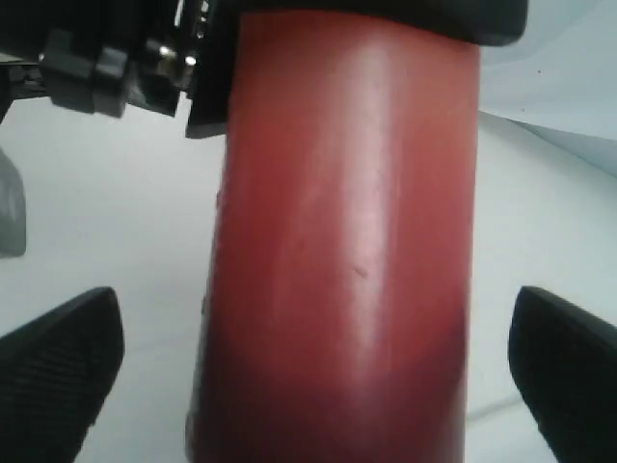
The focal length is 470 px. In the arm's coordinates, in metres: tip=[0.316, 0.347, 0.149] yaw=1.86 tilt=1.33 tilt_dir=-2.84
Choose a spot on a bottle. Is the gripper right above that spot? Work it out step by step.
Bottle: at (346, 251)
Where the gripper would land: (314, 345)
Gap right in the image ≈ 0.005 m
Gap up in the image ≈ -0.010 m (measured parallel to the ground, though from here the point appears above the landing spot)
Image right, in the arm's axes = (cos(yaw), sin(yaw)) = (cos(1.86), sin(1.86)) = (-0.285, 0.958)
Image up, in the arm's axes = (-sin(yaw), cos(yaw)) = (-0.958, -0.285)
Move = gap right · image right + gap up · image up = 0.005 · (-0.285, 0.958) + (-0.010) · (-0.958, -0.285) = (0.008, 0.008) m
New position = tip + move = (0.316, 0.347) + (0.008, 0.008) = (0.324, 0.355) m
Distance to move = √(0.008² + 0.008²) = 0.011 m
Lined up (within 0.02 m)? 0.011 < 0.02, so yes
